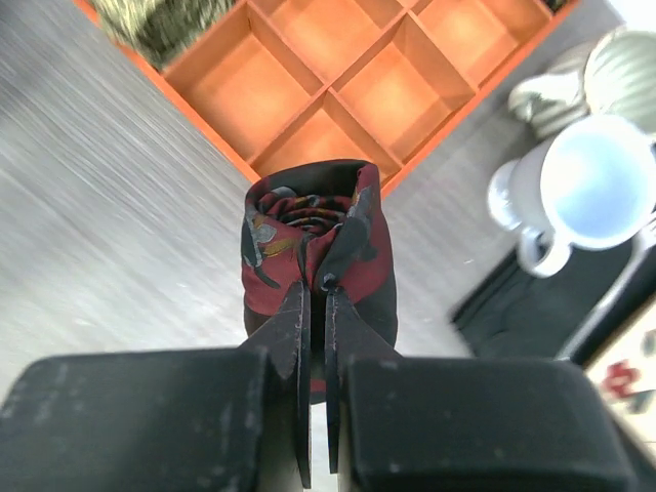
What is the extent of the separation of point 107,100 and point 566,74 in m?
0.35

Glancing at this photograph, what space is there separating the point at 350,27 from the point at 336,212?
24.2 centimetres

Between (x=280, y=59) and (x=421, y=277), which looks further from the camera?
(x=421, y=277)

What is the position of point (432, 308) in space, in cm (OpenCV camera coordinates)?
(9.0, 5.5, 35.4)

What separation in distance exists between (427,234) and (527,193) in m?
0.09

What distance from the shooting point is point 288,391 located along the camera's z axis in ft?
0.23

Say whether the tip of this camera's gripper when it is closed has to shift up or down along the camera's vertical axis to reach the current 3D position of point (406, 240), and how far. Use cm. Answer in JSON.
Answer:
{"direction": "up", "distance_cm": 2.2}

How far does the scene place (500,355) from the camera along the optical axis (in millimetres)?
345

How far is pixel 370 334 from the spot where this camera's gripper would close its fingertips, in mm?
56

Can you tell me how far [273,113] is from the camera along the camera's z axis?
0.33 metres

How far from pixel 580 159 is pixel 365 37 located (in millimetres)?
196

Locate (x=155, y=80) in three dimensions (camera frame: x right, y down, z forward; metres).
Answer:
(-0.122, -0.116, 0.279)

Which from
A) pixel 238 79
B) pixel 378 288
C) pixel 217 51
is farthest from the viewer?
pixel 238 79

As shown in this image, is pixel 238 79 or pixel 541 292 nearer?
pixel 238 79

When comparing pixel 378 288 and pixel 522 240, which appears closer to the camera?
pixel 378 288

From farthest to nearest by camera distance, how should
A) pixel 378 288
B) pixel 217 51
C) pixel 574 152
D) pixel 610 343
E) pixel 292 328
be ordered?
pixel 610 343
pixel 217 51
pixel 574 152
pixel 378 288
pixel 292 328

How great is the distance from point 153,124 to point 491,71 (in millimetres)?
291

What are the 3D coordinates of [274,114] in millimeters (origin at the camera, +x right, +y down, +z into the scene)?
(-46, -109, 332)

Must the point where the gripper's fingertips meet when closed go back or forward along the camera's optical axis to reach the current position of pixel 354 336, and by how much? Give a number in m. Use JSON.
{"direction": "back", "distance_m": 0.056}

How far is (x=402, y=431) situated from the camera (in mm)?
36

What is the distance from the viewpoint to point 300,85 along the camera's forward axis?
33.3cm

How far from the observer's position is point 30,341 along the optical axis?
12.56 inches

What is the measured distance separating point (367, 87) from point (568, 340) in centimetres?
28.6

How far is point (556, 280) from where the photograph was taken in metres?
0.35

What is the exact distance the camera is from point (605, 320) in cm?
35.9

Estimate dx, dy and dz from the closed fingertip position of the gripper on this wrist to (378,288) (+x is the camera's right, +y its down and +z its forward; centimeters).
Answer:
(2.1, -0.2, 0.2)

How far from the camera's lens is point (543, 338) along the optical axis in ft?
1.16
